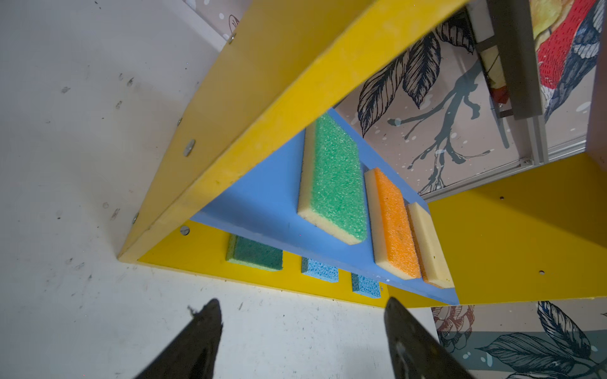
To drag a cursor across this photo from the dark green sponge seen at (x=249, y=253) to the orange sponge seen at (x=395, y=253), which way would you move the mouse, right or left?
right

Which direction, left or right, would the orange sponge seen at (x=395, y=253) need to go to end up on the other side of the dark green sponge seen at (x=249, y=253) as seen by the camera?
left

If a reach ended at the light blue sponge seen at (x=315, y=269) instead of the yellow sponge seen at (x=433, y=263), which way must the arm go to fix it, left or right?
right

Reading the photo right to left like a line of Arabic text, do you come to the yellow sponge seen at (x=433, y=263) after or before the photo's centre?
before

